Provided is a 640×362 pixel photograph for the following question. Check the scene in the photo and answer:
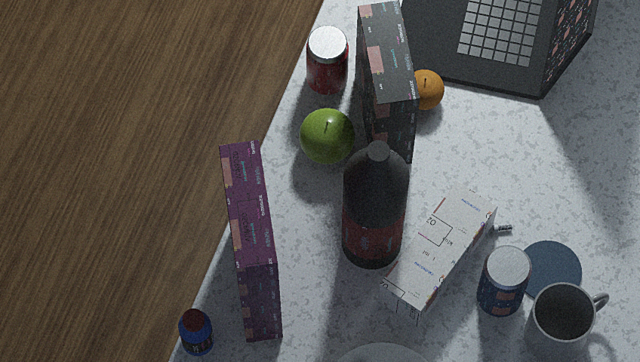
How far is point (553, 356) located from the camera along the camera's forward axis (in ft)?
7.160

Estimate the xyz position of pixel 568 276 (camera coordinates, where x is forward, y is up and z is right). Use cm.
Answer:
(226.4, -13.8, 36.0)

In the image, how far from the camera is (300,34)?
10.703 ft

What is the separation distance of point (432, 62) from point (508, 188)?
23.2cm

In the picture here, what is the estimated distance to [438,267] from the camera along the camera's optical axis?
7.219 feet

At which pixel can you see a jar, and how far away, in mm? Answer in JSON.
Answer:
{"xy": [327, 59], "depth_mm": 2288}

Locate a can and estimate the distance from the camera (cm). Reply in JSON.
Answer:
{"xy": [503, 280], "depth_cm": 213.6}

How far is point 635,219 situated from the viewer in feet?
7.564

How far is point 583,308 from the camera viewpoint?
86.37 inches

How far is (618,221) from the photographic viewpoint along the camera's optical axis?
2.304m

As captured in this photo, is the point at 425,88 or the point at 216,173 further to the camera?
the point at 216,173

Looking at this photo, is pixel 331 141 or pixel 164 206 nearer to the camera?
pixel 331 141

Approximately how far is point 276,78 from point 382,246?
3.547ft

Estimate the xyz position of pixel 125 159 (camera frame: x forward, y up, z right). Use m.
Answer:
(3.144, 0.043, -0.390)

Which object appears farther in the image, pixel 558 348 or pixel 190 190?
pixel 190 190

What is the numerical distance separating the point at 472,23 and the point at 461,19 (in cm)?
1.9

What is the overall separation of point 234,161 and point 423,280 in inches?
13.76

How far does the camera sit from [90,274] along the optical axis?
9.983 ft

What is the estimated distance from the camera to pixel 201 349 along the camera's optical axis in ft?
7.201
